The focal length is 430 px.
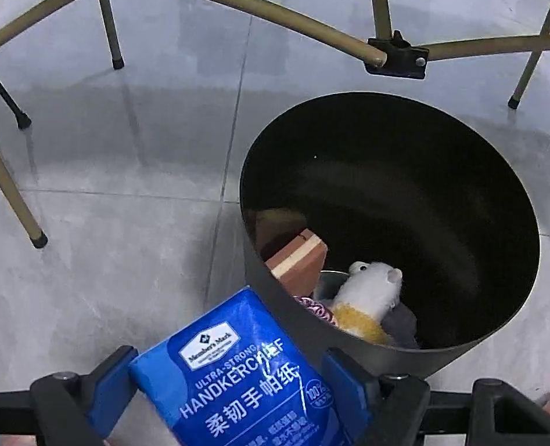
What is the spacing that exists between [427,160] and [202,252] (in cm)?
31.2

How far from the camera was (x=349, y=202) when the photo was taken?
444 millimetres

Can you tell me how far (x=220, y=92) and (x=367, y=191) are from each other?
0.420 m

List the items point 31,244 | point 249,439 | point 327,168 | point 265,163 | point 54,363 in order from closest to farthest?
point 249,439
point 265,163
point 327,168
point 54,363
point 31,244

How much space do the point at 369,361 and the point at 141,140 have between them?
0.551 m

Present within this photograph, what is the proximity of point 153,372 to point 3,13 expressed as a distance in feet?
4.290

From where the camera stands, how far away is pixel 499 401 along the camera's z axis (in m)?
0.085

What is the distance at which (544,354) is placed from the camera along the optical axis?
1.632 ft

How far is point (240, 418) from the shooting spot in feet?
0.399

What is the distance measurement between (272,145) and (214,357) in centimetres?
21.6

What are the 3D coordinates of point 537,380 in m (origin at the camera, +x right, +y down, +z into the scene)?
(0.358, 0.202, 0.476)

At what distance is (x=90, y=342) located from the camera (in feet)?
1.557

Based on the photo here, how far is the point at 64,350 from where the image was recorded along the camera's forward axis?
0.465 m

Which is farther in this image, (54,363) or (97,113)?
(97,113)

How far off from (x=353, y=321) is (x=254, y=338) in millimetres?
299

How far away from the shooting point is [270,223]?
0.412 metres

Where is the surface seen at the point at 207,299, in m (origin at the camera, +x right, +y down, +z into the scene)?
(-0.082, 0.093, 0.519)

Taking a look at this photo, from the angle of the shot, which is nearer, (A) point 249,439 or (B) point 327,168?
(A) point 249,439

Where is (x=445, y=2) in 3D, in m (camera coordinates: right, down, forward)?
(0.502, -0.636, 1.066)

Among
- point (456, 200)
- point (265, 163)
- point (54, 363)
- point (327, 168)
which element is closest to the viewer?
point (265, 163)

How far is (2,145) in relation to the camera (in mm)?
658

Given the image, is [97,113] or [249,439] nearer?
[249,439]

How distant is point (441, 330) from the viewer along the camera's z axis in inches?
15.79
